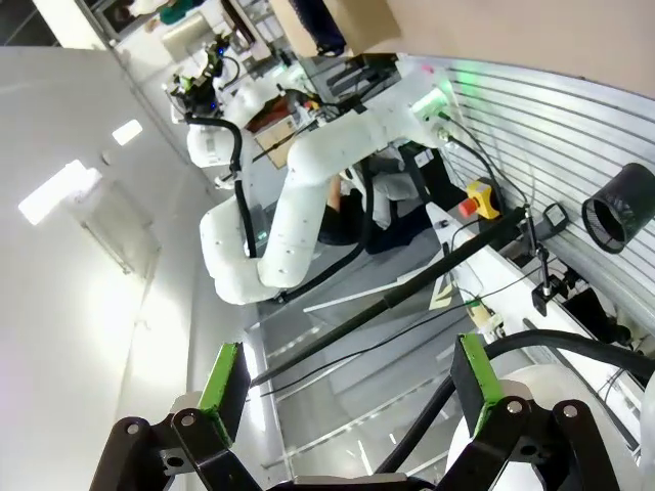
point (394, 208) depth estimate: 3.021m
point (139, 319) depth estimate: 2.380m
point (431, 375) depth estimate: 3.043m
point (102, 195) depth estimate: 2.766m
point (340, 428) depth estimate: 3.108m
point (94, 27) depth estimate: 4.512m
